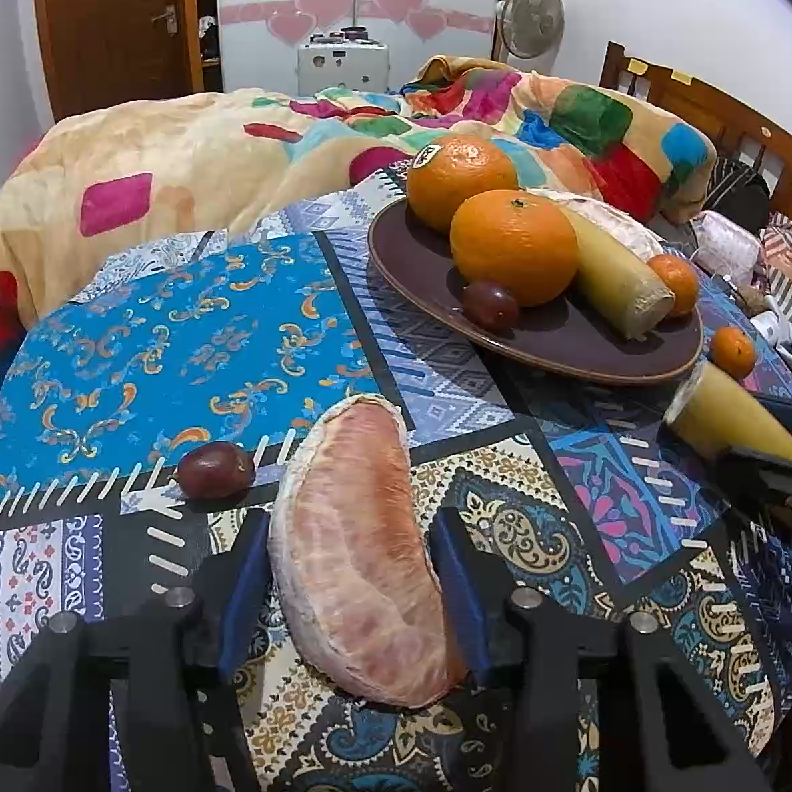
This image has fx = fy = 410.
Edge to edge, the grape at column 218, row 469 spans 1.8cm.
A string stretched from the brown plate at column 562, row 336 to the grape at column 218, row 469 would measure 15.8cm.
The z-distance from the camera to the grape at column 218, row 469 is 12.6cm.
